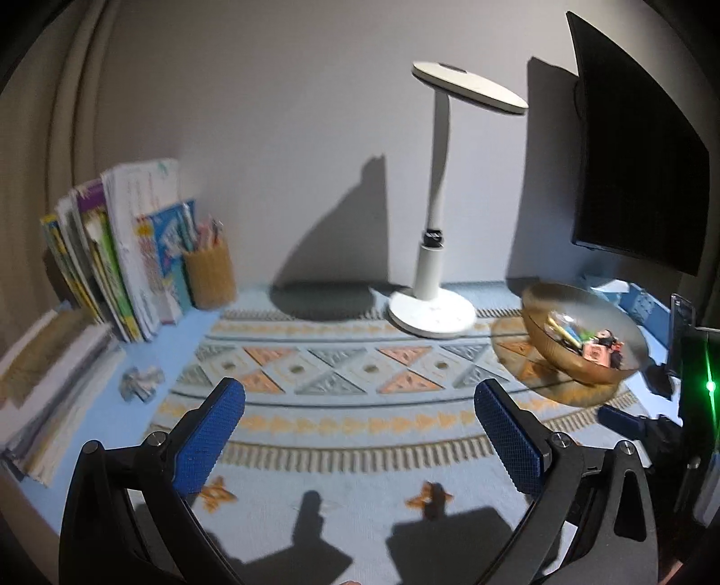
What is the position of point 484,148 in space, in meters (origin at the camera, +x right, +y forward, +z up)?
(0.245, 0.430, 0.292)

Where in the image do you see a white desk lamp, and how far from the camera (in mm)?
(431, 310), 463 mm

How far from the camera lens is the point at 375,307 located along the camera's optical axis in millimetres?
503

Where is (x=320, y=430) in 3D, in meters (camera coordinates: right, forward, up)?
(-0.039, 0.272, -0.138)

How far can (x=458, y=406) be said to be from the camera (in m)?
0.298

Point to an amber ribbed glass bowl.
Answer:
(582, 376)

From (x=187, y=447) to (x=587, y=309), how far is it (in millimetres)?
629

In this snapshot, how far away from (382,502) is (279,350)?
0.850 ft

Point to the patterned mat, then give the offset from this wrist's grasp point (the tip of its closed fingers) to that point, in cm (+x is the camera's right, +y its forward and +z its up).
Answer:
(341,423), offset (-1.6, 15.0, -9.9)

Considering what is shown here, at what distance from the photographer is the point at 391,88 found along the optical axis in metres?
0.383

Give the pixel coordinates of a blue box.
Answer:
(643, 306)

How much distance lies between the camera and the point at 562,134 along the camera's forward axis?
395 mm

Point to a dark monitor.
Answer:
(638,149)

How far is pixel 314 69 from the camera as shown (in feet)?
1.186

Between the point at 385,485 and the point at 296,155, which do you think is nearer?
the point at 385,485

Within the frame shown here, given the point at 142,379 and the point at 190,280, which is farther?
the point at 190,280

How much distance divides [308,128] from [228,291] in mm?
343

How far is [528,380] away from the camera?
0.327m

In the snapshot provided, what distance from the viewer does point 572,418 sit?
0.829 feet

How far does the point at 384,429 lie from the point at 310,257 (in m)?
0.365

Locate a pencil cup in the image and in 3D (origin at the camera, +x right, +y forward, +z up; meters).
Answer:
(211, 279), at (-0.271, 0.465, 0.040)

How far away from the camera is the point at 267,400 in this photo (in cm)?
30.4

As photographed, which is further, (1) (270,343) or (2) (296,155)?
(2) (296,155)
